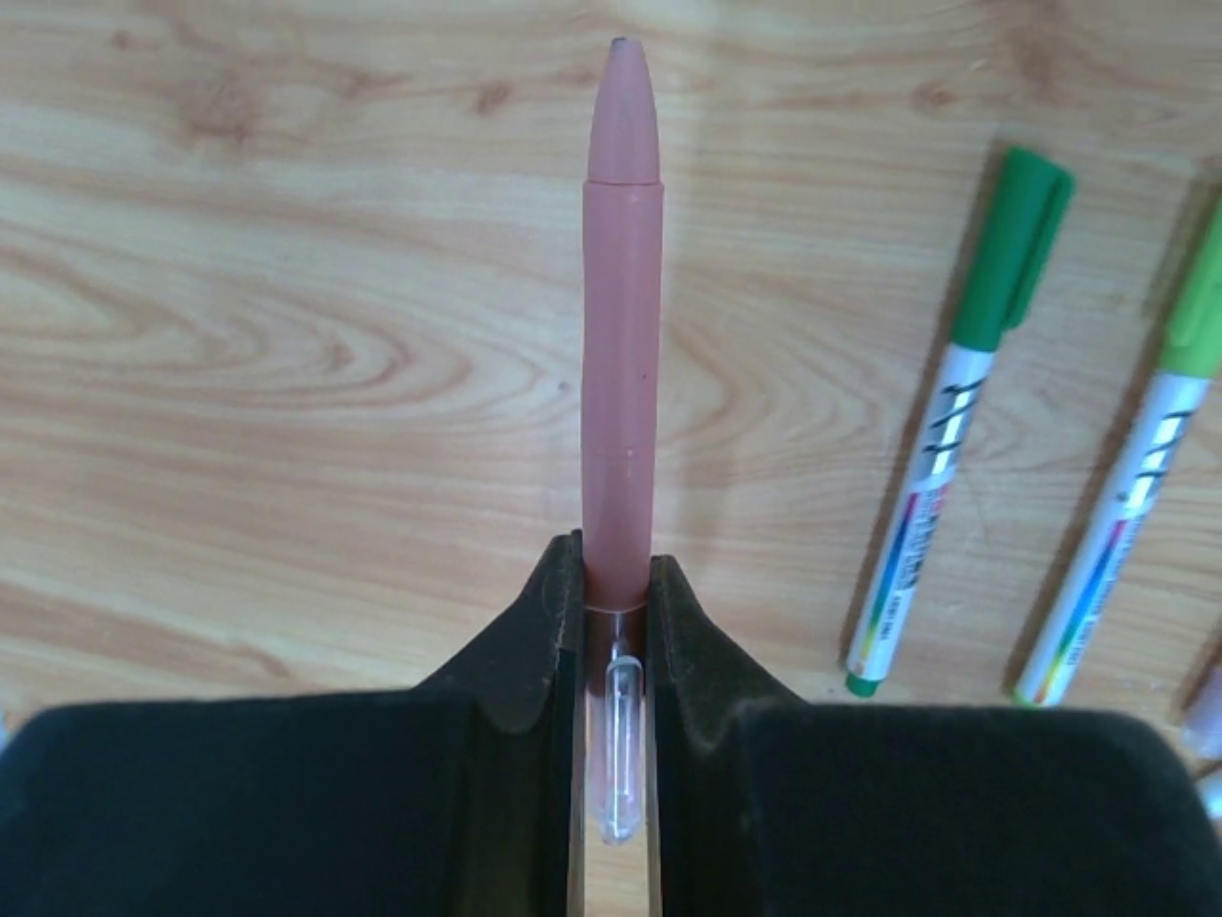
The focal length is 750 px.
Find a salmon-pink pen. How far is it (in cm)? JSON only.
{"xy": [621, 205], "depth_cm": 9.3}
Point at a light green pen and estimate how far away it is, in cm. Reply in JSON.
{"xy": [1190, 358], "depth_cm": 15.9}
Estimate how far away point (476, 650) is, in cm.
9.2
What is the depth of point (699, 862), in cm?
5.7
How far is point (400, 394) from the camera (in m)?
0.202
